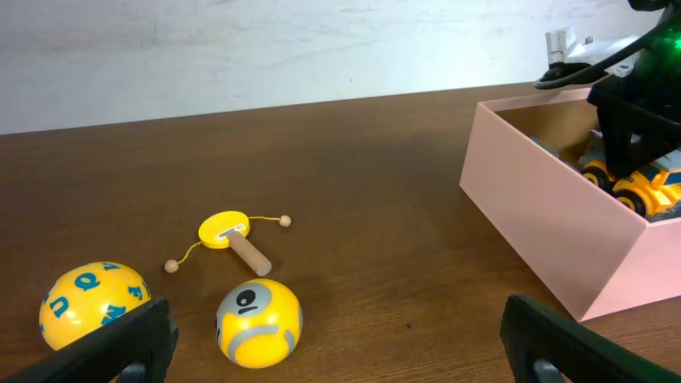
The approach depth from the fingertips to the yellow ball @ 100,290 is about 0.101 m.
The horizontal offset in the image from the tool tip to the toy vehicle @ 649,190 is 0.259 m to the right.
Moving straight along its axis, the tool tip reaches the level of the toy vehicle @ 649,190 after 0.189 m.
The side of the gripper that the yellow ball @ 100,290 is on is the left.
